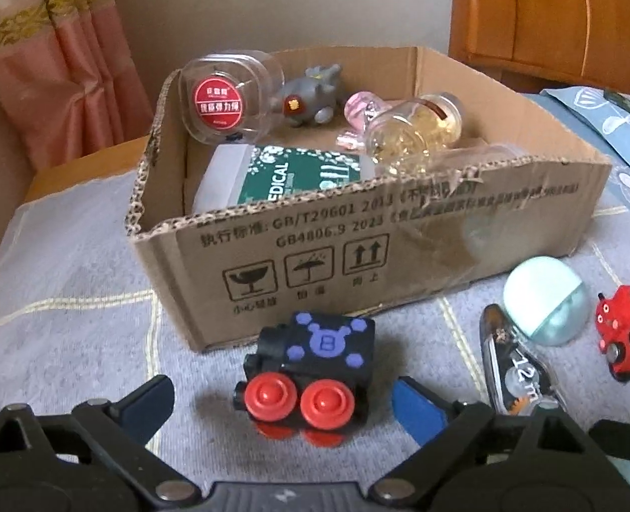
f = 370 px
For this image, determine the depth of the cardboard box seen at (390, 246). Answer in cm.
15.4cm
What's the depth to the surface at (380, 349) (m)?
0.173m
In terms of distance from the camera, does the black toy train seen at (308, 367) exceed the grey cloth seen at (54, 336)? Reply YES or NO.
NO
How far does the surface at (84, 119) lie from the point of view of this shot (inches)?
19.2in
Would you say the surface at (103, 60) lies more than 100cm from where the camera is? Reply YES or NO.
NO
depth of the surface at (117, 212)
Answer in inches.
9.7in
